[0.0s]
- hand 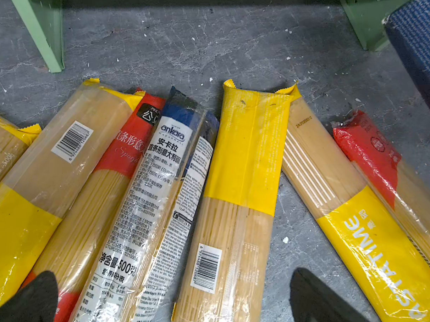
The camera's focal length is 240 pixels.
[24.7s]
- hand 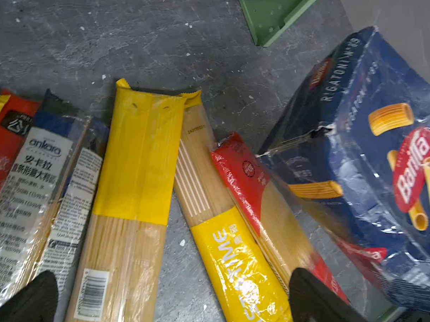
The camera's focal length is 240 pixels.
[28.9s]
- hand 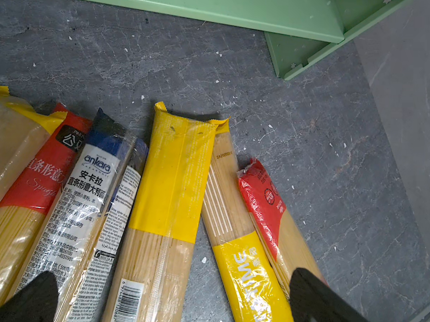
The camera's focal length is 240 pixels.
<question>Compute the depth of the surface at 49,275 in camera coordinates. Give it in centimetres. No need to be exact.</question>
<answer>9</answer>
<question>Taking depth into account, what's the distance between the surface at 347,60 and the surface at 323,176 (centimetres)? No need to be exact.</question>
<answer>33</answer>
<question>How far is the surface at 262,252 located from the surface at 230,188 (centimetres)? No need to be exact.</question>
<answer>9</answer>
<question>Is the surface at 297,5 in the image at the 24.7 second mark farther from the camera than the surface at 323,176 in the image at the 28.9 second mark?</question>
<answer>No.</answer>
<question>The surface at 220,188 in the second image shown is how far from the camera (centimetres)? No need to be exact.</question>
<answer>30</answer>
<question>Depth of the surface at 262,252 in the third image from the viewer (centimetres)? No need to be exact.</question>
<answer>34</answer>
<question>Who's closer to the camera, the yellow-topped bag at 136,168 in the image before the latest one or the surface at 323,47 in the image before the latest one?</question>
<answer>yellow-topped bag at 136,168 in the image before the latest one</answer>
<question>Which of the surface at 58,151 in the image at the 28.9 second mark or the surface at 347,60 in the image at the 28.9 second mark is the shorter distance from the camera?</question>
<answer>surface at 58,151 in the image at the 28.9 second mark</answer>
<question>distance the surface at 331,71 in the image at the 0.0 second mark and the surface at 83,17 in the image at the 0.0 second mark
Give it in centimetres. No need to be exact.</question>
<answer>39</answer>
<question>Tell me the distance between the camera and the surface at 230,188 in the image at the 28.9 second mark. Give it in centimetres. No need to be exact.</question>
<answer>33</answer>
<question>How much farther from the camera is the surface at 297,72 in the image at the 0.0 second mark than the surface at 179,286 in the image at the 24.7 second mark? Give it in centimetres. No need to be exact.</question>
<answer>12</answer>
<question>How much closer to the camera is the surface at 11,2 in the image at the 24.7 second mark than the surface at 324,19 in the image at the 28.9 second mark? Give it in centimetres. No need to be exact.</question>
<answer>12</answer>
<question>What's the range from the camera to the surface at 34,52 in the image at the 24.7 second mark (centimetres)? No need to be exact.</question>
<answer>24</answer>
